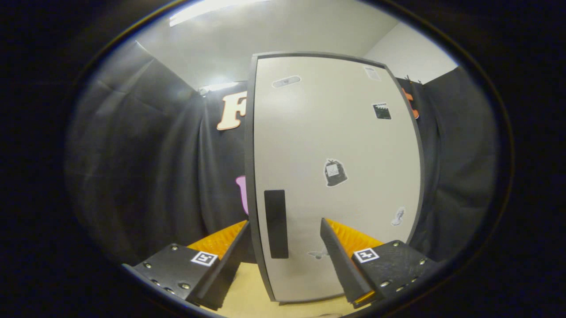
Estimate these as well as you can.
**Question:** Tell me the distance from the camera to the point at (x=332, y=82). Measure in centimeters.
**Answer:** 24 centimetres, roughly.

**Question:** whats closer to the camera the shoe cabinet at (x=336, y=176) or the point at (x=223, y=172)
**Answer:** Looks like the shoe cabinet at (x=336, y=176).

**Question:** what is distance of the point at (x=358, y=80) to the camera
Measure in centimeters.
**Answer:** 24 centimetres from the camera.

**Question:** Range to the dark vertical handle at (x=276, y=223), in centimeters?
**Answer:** The dark vertical handle at (x=276, y=223) sits about 21 centimetres away.

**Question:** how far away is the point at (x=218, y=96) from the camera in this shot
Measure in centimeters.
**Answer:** Looks like 93 centimetres.

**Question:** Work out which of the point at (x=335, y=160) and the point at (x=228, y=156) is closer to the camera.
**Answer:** The point at (x=335, y=160) is in front.

